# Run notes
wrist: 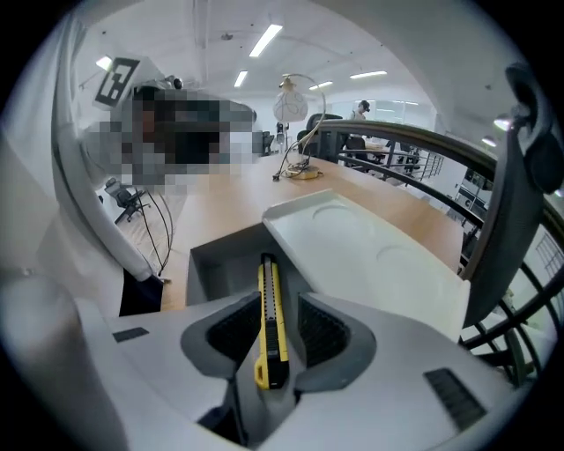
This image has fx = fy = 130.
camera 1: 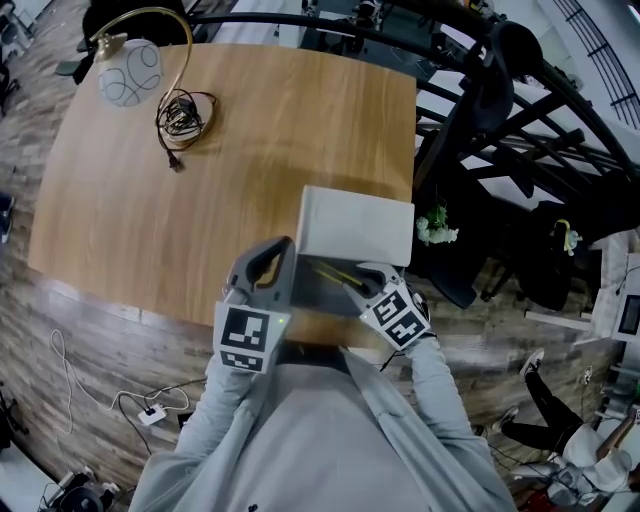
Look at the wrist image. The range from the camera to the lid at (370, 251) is 13 cm.
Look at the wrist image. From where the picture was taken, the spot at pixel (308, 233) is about 16 cm away.
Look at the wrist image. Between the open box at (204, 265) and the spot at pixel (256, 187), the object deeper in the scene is the spot at pixel (256, 187).
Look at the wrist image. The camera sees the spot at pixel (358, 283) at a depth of 10 cm.
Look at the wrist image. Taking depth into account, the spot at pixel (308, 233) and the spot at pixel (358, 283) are 8 cm apart.
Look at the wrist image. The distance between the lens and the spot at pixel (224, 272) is 19 cm.
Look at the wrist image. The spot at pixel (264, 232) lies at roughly 20 cm from the camera.
